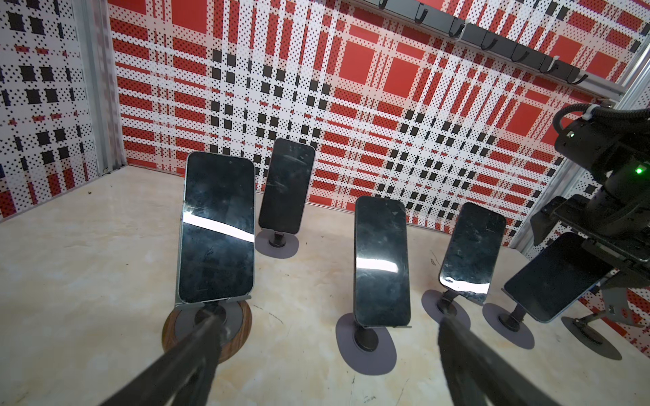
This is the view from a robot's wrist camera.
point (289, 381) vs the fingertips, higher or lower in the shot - Lower.
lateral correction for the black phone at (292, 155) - Left 2 inches.
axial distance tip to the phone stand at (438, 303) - 9 inches.
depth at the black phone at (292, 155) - 15 inches.
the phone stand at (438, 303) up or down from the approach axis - Down.
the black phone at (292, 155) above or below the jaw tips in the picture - Above.
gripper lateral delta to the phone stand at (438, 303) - Right 8 inches.
